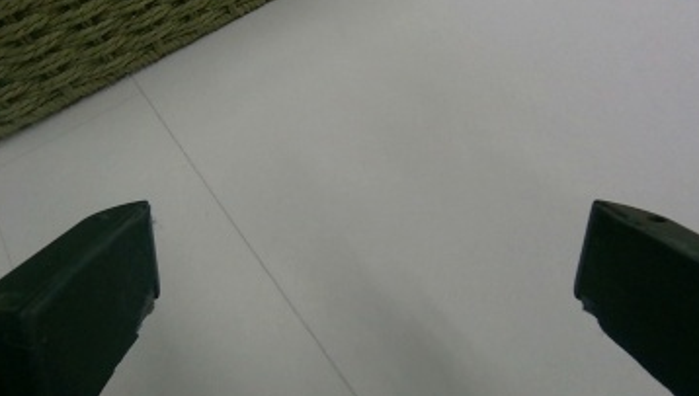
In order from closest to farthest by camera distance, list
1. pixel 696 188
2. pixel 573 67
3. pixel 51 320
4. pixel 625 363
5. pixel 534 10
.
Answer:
pixel 51 320, pixel 625 363, pixel 696 188, pixel 573 67, pixel 534 10

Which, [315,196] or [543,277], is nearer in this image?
[543,277]

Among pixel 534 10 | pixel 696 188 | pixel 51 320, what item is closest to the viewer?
pixel 51 320

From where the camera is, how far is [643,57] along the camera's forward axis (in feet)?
0.779

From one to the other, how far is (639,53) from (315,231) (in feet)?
0.668

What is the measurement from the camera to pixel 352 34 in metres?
0.255

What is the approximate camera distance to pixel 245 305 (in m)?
0.174

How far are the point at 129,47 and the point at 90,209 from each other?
9.5 centimetres

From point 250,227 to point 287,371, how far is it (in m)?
0.064

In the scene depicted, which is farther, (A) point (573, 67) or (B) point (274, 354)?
(A) point (573, 67)

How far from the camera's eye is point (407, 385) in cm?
15.9

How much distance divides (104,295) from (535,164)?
190mm

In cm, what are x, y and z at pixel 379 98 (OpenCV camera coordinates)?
(1.6, -5.3, 22.8)

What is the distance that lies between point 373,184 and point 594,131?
0.112 meters

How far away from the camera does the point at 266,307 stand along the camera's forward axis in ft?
0.568

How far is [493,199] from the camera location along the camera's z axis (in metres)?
0.196

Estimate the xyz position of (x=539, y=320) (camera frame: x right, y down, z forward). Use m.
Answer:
(0.074, 0.048, 0.170)

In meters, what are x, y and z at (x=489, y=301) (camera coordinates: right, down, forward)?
(0.055, 0.041, 0.174)

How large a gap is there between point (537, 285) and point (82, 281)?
165mm

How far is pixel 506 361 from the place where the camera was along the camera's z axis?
0.163 m

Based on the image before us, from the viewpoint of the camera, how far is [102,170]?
20.8 centimetres

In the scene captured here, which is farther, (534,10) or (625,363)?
(534,10)

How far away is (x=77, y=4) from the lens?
19.7cm
